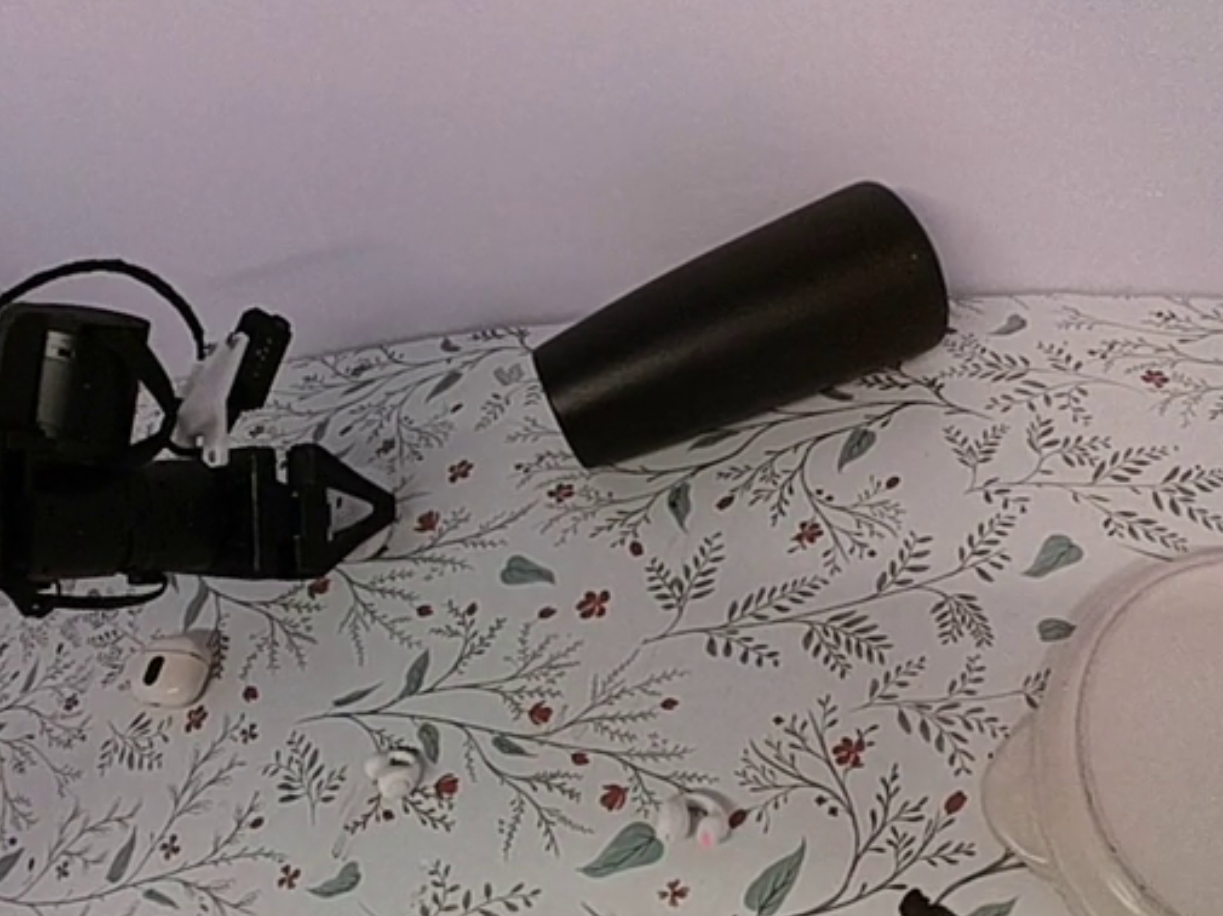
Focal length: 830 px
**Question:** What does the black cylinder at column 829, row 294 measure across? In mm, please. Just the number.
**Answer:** 84

